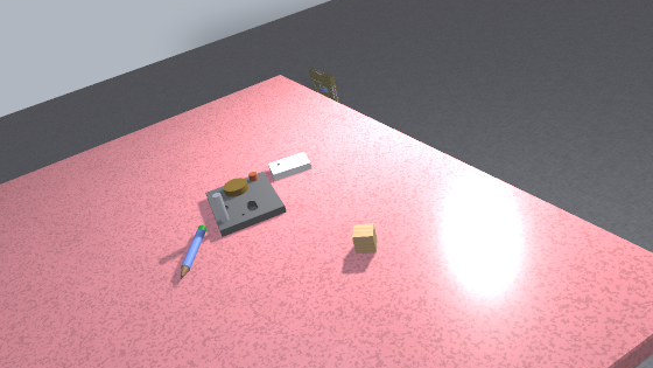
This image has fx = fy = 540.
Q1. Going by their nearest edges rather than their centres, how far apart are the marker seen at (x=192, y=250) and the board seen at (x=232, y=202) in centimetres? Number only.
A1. 2

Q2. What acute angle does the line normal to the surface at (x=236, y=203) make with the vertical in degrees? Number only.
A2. 0

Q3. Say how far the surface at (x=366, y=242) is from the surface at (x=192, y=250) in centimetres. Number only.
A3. 28

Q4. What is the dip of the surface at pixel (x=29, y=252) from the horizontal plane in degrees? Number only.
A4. 0

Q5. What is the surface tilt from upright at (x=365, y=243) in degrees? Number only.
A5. 0

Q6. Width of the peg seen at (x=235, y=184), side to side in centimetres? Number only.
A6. 4

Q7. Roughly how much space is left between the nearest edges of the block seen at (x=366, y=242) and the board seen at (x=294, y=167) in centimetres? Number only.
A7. 25

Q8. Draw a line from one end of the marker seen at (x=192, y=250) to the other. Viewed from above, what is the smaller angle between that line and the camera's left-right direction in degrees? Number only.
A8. 87

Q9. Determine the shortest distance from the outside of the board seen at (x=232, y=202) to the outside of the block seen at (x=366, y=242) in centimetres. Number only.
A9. 16

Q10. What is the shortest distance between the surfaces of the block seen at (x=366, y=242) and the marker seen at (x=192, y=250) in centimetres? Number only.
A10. 25

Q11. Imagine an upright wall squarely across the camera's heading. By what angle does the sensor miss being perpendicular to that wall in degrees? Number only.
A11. 59

